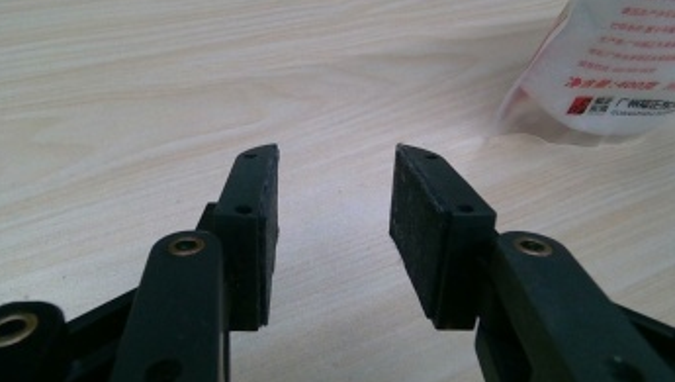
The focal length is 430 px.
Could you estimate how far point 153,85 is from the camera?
0.635 ft

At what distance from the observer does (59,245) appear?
14.4cm

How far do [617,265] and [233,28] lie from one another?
0.684 ft

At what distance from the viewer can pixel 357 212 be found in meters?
0.170

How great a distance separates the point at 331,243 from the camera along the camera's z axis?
16.0cm

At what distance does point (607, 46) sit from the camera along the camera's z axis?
159mm

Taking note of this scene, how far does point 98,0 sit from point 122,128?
0.322 ft

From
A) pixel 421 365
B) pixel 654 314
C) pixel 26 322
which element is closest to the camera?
pixel 26 322

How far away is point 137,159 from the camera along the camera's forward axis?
0.556 ft

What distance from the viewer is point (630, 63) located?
166mm

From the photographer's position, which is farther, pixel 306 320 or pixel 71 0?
pixel 71 0

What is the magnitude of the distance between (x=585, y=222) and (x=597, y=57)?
2.60 inches

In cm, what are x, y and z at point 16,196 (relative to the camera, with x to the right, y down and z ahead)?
(-12.2, 0.2, 15.2)

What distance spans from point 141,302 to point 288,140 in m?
0.132

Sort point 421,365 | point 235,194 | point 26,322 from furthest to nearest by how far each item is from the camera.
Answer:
point 421,365
point 235,194
point 26,322

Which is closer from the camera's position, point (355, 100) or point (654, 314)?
point (654, 314)

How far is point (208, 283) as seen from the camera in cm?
6.4

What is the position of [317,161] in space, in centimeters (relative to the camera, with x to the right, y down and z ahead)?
(-0.9, -1.3, 18.1)

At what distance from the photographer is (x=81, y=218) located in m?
0.151

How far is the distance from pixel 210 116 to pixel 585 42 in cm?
15.2

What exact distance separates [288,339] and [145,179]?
3.34 inches

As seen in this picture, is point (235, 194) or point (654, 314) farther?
point (654, 314)

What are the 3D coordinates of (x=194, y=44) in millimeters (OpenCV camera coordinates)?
(-74, -76, 214)
